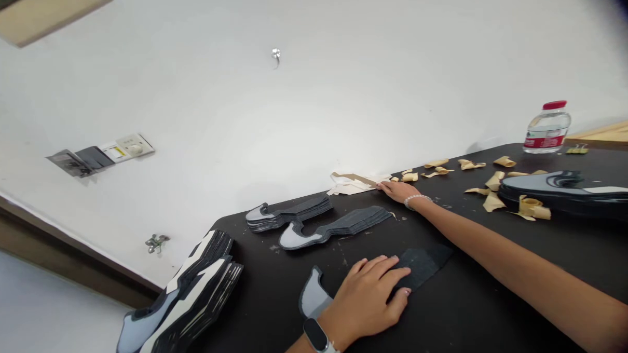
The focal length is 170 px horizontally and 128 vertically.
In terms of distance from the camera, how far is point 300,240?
1.360 feet

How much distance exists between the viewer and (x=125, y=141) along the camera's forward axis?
19.36 inches

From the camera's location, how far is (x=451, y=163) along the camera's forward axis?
674 millimetres

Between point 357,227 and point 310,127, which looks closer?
point 357,227

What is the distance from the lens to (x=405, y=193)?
495 mm

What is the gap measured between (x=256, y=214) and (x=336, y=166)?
378 millimetres

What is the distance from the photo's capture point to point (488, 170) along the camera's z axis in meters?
0.587

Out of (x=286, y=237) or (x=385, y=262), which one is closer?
(x=385, y=262)

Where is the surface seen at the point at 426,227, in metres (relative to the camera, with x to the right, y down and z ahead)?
(0.251, 0.153, 0.411)

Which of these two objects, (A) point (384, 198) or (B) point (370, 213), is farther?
(A) point (384, 198)

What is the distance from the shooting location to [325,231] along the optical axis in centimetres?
42.7

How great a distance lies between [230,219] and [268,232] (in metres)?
0.239

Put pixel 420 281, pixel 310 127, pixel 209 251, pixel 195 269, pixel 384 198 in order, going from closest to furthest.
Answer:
pixel 420 281 < pixel 195 269 < pixel 209 251 < pixel 384 198 < pixel 310 127

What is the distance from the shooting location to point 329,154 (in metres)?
0.644

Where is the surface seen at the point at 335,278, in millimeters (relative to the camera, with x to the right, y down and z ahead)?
(40, 261, 324)

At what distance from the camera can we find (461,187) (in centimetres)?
53.4

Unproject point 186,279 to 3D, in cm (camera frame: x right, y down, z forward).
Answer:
(-28.3, 30.4, 32.9)

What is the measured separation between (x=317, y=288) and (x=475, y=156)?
31.51 inches

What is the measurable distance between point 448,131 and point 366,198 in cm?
45.5

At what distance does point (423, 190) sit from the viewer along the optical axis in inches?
22.22

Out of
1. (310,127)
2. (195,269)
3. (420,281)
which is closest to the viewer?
(420,281)

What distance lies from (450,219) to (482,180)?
0.327 meters

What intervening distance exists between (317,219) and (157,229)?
0.891 m
